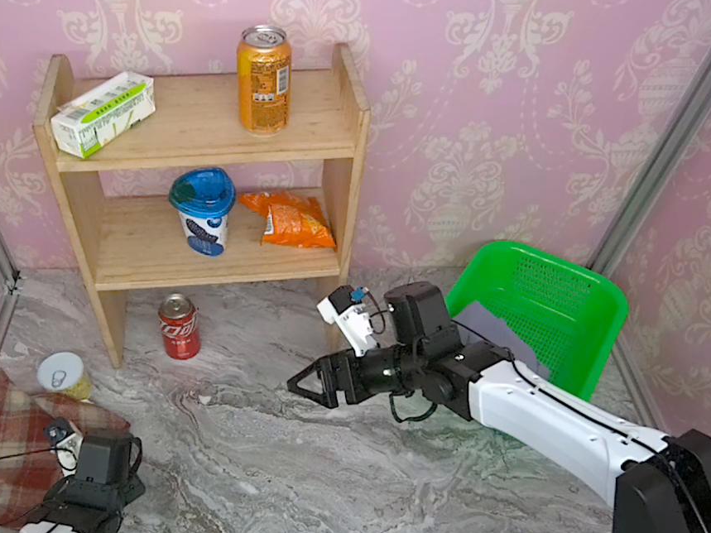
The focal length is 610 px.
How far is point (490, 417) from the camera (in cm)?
62.6
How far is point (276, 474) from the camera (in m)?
0.958
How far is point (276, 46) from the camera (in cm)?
71.0
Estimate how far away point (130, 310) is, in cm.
117.1
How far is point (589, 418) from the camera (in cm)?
54.2
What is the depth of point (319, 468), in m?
0.963
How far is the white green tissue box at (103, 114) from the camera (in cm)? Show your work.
Opposite edges: (52, 145), (154, 84)
Actual span ≈ 15.3 cm
Span in pixels = √((154 - 52)² + (145 - 84)²) = 119 px
Distance from the camera = focal length · actual span / span in pixels = 610 · 15.3 / 119 = 78.4 cm
